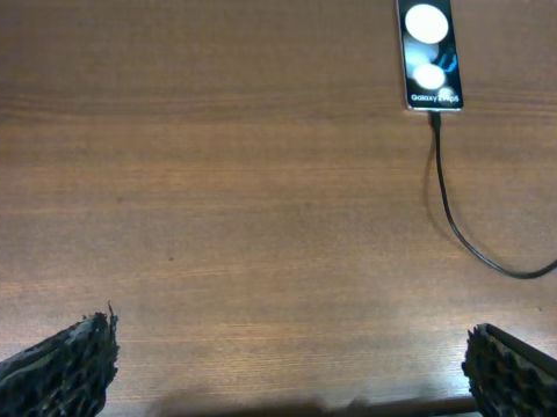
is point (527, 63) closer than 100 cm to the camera Yep.
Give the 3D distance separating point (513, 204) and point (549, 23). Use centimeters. 26.6
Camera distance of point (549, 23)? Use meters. 0.482
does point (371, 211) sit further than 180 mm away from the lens Yep.
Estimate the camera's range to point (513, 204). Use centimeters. 42.5
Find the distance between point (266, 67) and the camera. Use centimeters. 44.5
